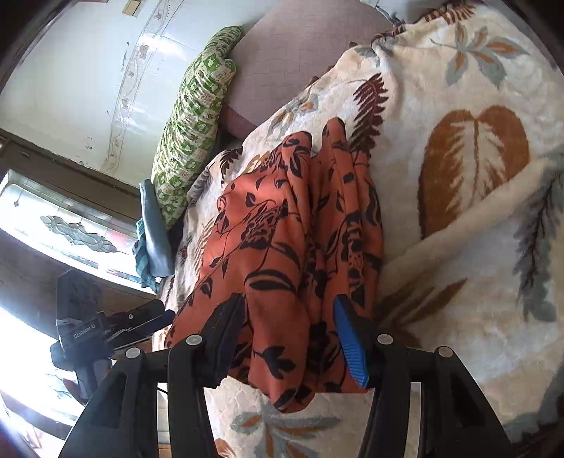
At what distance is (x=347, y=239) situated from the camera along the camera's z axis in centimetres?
14.2

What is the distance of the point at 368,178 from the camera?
182 mm

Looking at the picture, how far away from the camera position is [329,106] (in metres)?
0.293

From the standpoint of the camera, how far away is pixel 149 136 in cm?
85.8

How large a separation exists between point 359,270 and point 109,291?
1.221 m

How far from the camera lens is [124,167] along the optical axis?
994 mm

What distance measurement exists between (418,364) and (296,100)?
468 millimetres

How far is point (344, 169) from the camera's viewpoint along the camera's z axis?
0.559 feet

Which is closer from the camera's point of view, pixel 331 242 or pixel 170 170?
pixel 331 242

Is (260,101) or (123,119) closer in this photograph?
(260,101)

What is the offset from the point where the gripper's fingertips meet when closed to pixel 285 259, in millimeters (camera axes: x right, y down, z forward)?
(-2, -25, 11)

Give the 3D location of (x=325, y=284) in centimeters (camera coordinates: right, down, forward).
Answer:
(2.6, 2.9, 14.3)

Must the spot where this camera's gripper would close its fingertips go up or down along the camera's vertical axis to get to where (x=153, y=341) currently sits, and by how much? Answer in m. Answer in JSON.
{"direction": "down", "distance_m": 0.333}

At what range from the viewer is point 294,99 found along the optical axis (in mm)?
390

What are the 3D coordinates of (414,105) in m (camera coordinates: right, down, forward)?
(0.144, -0.151, 0.176)

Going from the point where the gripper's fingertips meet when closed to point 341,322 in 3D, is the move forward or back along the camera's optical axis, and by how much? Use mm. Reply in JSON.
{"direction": "back", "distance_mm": 34}

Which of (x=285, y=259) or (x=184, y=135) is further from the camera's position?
(x=184, y=135)

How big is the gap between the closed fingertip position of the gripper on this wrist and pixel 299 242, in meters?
0.042

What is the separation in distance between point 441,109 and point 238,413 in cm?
42.1

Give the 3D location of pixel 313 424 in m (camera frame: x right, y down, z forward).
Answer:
(0.024, 0.161, 0.139)

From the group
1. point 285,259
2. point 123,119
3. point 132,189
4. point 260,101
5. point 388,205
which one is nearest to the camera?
point 285,259

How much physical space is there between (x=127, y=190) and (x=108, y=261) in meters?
0.457

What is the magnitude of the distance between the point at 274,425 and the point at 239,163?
1.664 feet

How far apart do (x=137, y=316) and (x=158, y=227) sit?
48.7 cm

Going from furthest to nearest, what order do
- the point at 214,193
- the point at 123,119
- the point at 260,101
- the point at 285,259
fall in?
the point at 123,119 > the point at 214,193 > the point at 260,101 > the point at 285,259

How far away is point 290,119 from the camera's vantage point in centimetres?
37.6

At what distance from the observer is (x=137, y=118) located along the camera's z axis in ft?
2.448
